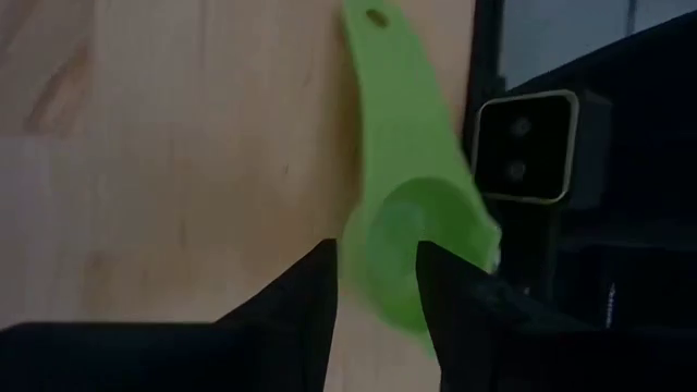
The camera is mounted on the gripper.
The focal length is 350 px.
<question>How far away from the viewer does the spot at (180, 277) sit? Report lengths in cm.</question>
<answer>11.8 cm</answer>
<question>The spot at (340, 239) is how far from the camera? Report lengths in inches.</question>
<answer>5.7 in</answer>
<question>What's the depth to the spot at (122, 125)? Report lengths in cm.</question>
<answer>10.7 cm</answer>
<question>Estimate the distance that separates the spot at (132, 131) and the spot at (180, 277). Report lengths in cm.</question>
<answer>4.9 cm</answer>
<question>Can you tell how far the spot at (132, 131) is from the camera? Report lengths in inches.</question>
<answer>4.3 in</answer>
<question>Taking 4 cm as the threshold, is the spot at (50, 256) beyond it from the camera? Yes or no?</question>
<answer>yes</answer>
